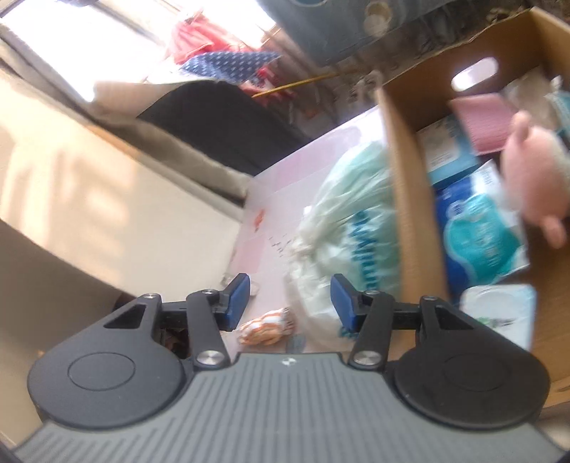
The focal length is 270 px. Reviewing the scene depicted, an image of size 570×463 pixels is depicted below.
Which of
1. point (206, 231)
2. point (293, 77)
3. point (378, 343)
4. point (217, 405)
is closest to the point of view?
point (217, 405)

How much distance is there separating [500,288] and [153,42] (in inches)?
82.62

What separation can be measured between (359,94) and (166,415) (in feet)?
4.650

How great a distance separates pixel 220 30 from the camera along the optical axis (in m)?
1.242

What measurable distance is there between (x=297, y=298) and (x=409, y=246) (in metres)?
0.197

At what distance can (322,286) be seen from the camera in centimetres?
29.2

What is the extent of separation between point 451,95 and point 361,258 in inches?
10.48

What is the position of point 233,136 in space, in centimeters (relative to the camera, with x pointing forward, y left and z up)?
(85.7, 18.9, 27.3)

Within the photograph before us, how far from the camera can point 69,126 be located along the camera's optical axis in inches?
17.25

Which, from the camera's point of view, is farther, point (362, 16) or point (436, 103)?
point (362, 16)

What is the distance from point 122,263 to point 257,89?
4.264ft

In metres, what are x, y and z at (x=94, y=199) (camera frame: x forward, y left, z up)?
(0.469, 0.429, 0.040)

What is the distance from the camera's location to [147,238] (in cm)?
54.3

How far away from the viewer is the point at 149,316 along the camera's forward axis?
0.069m

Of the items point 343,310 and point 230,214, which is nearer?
point 343,310

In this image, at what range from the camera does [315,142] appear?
61.7 centimetres

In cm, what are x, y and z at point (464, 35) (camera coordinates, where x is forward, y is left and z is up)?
(89.8, -89.5, 93.9)

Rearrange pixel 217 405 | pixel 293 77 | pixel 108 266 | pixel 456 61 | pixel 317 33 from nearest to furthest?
pixel 217 405 → pixel 456 61 → pixel 108 266 → pixel 317 33 → pixel 293 77

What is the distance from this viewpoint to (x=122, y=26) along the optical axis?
4.038 feet

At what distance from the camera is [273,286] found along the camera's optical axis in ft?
1.623

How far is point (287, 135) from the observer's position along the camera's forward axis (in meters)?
1.045

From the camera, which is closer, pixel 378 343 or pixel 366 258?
pixel 378 343

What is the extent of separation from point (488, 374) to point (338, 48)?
1486 millimetres
